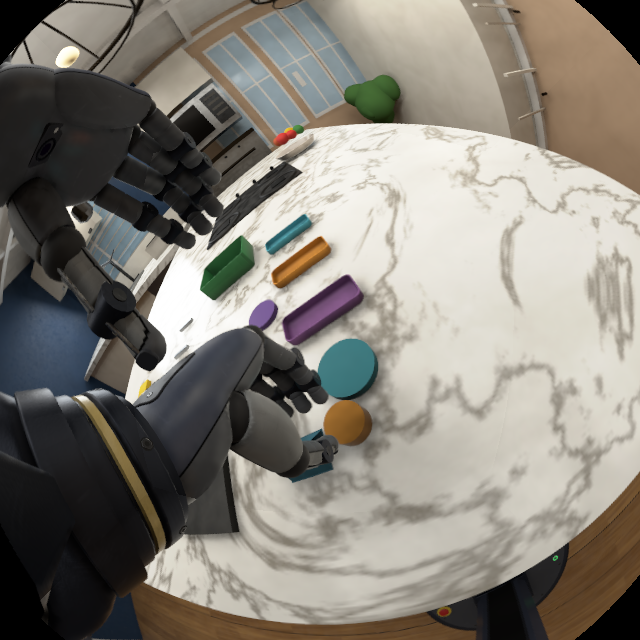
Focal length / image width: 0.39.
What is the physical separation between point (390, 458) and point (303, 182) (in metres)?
0.820

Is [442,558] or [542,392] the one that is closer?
[442,558]

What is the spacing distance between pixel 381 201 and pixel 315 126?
3088mm

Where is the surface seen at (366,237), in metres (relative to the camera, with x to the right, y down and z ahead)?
(0.077, -0.136, 0.387)

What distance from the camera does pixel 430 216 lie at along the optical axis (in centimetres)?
33.2

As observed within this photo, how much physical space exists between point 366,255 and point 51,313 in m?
4.837

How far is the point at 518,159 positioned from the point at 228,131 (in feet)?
10.484

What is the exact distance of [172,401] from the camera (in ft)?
0.230

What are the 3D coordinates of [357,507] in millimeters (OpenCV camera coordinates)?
(35, 173, 180)

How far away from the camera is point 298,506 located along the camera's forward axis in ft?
0.680

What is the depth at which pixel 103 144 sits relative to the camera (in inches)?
2.56

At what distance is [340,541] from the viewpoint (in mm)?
165

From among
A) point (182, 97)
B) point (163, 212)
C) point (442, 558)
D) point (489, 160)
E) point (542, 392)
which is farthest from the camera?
point (163, 212)

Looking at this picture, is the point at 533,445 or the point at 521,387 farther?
the point at 521,387

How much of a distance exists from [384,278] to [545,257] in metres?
0.215

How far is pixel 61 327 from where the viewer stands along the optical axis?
240.5 cm

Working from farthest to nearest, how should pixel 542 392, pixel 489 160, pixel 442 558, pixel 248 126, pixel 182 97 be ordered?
pixel 248 126
pixel 182 97
pixel 489 160
pixel 542 392
pixel 442 558

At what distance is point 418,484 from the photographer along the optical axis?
167 mm

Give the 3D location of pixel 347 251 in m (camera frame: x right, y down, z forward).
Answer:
(0.045, -0.113, 0.394)

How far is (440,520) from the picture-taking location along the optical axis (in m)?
0.137

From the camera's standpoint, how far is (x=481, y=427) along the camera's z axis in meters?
0.164

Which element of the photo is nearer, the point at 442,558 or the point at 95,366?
the point at 442,558

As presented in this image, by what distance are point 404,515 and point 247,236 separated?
2.538 ft
